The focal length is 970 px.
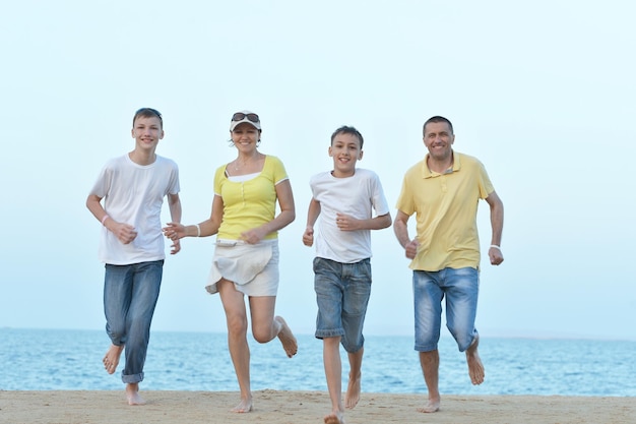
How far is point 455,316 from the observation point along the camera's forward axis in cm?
838

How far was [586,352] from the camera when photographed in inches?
3009

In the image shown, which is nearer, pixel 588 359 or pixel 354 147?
pixel 354 147

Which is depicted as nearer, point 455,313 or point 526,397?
point 455,313

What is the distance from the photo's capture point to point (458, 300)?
8359mm

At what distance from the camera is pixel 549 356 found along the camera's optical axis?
67.2 meters

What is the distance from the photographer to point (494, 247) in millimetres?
8344

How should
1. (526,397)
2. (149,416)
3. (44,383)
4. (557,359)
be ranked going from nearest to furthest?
(149,416) < (526,397) < (44,383) < (557,359)

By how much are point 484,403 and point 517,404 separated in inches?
12.9

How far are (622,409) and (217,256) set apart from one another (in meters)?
4.03

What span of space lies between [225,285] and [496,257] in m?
2.32

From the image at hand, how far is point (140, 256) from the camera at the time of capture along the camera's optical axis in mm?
8531

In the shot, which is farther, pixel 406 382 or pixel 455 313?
pixel 406 382

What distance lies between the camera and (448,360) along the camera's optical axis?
5694 cm

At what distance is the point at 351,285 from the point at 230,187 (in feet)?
4.38

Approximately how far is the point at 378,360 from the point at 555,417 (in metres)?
48.1

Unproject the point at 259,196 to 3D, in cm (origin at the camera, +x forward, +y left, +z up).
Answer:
(822, 50, 13)

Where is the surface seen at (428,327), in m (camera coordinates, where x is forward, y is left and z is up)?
(8.45, -0.96, -1.01)

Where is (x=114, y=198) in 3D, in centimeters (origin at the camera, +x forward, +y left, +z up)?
(867, 182, 12)

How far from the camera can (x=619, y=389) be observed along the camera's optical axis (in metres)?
40.0

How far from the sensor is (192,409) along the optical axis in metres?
8.43

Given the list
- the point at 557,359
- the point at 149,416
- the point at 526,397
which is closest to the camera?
the point at 149,416

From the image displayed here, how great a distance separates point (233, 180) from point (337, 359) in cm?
182
